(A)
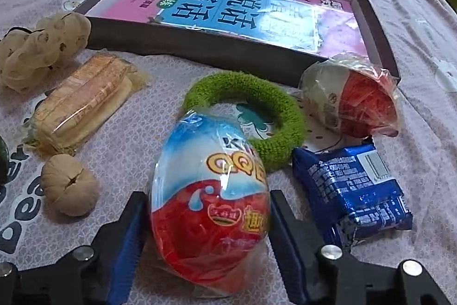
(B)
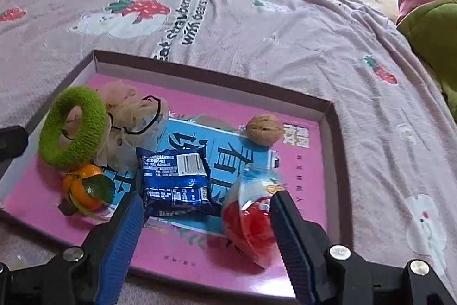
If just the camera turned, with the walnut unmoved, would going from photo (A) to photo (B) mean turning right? no
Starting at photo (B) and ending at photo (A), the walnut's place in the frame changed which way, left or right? left
